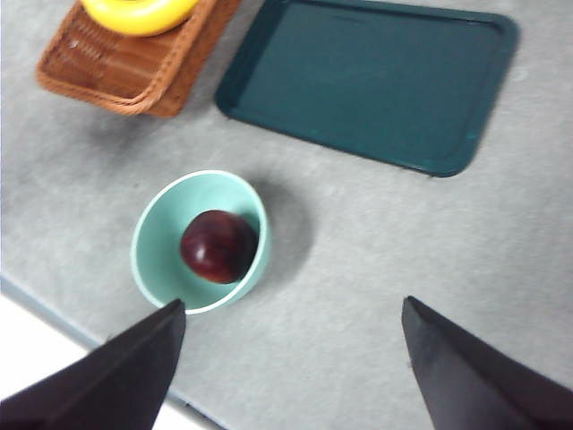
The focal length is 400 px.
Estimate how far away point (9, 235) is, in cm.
47.1
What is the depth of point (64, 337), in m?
0.402
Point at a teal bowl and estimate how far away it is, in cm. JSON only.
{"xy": [164, 278], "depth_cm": 32.6}
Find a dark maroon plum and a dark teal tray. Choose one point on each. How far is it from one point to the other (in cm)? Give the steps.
Dark maroon plum: at (218, 246), depth ≈ 31.0 cm
Dark teal tray: at (389, 82), depth ≈ 37.8 cm
Offset in the image plane ≈ 20.8 cm
Depth offset = 37.8 - 31.0 = 6.8 cm
Straight-line distance = √(offset in the image plane² + depth offset²) = √(20.8² + 6.8²) = 21.9 cm
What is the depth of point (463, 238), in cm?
31.5
